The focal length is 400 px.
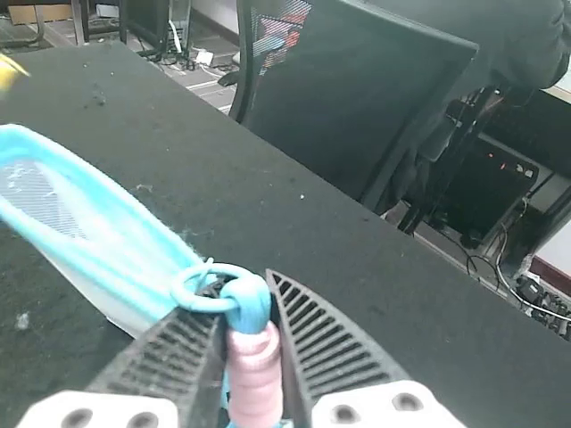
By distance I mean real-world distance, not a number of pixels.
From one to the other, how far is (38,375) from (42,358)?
1.2 centimetres

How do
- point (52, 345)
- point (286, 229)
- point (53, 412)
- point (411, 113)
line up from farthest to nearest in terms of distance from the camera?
point (411, 113) > point (286, 229) > point (52, 345) > point (53, 412)

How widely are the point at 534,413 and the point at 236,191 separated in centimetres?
36.0

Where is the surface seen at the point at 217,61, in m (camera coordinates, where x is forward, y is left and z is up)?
(2.136, 0.331, 0.778)

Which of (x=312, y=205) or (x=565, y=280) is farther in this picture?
(x=565, y=280)

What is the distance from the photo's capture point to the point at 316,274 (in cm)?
41.0

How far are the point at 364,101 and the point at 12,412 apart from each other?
0.622 meters

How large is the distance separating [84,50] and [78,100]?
13.6 cm

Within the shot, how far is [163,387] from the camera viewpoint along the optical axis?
0.085m

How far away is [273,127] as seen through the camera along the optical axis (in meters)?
0.816

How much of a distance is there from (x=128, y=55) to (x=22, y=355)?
482 millimetres

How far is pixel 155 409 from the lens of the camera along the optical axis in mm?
75

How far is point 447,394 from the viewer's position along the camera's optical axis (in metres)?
0.349

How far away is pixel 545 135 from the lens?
122.8cm

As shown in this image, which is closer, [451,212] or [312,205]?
[312,205]

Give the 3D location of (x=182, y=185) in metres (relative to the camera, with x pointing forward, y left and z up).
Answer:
(0.454, 0.110, 0.028)

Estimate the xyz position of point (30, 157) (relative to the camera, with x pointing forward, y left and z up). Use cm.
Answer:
(13.7, 8.4, 1.8)

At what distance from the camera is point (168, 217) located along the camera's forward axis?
1.366ft

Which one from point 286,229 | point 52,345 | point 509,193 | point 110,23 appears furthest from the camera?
point 110,23

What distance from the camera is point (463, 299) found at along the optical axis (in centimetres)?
43.3

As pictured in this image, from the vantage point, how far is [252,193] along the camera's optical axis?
47.2cm

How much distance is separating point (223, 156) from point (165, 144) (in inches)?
2.83

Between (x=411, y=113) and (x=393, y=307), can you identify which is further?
(x=411, y=113)
